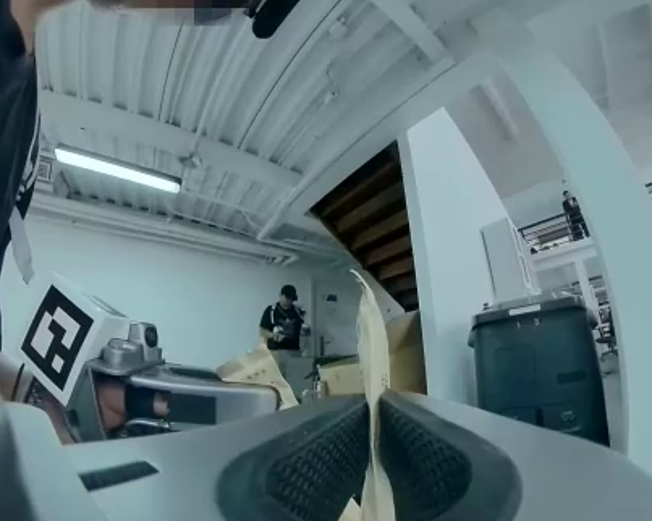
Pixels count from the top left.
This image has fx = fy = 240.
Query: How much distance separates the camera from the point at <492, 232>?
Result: 182 cm
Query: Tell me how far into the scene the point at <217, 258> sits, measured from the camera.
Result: 353 cm
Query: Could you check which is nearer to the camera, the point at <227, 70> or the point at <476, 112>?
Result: The point at <227, 70>
